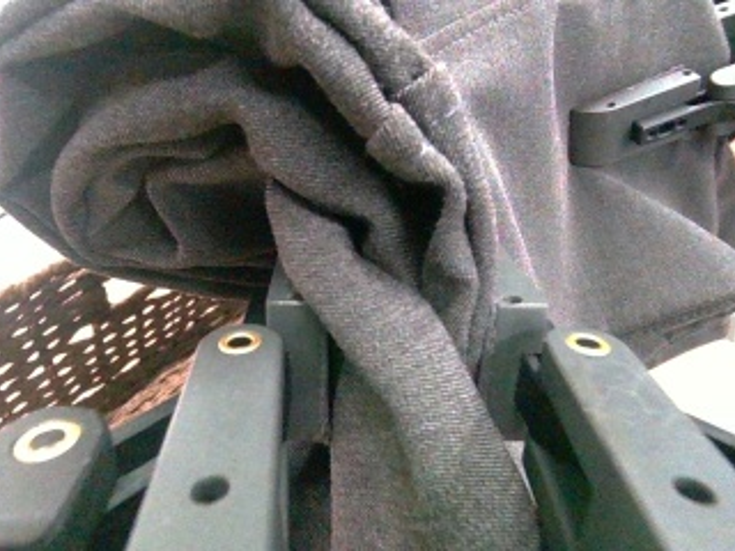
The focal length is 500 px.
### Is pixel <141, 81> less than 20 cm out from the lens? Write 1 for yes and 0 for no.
1

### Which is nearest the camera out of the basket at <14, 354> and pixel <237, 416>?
pixel <237, 416>

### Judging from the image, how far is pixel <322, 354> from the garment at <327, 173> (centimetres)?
3.0 cm

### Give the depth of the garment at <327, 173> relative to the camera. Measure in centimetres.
7.7 cm

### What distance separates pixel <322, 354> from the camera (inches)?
3.3 in

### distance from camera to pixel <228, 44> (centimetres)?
7.9 cm

